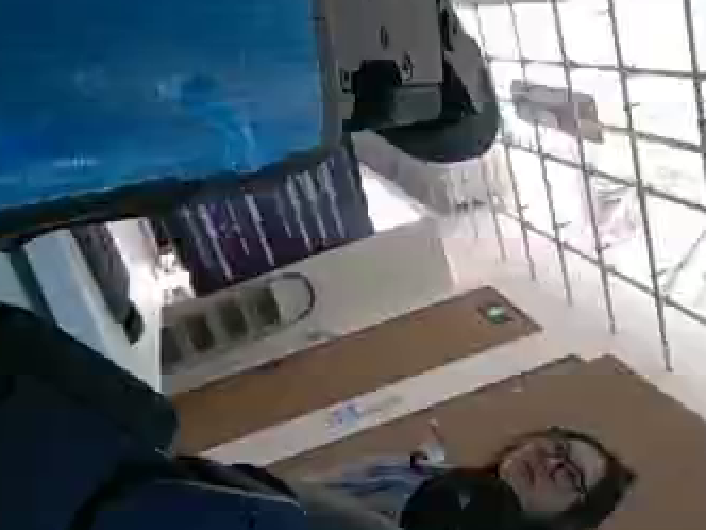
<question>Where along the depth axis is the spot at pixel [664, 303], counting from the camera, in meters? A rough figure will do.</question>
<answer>Close to 3.70 m.</answer>
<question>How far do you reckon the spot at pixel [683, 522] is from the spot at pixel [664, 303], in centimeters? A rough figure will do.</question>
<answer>143 cm or so.</answer>
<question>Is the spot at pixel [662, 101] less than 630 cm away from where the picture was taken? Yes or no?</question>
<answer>Yes.</answer>
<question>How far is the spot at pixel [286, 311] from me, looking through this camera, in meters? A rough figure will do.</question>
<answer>It's about 4.66 m away.</answer>
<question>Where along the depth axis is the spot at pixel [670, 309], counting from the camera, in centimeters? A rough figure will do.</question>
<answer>Approximately 370 cm.</answer>
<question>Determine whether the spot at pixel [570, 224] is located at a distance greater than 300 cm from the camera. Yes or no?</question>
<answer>Yes.</answer>
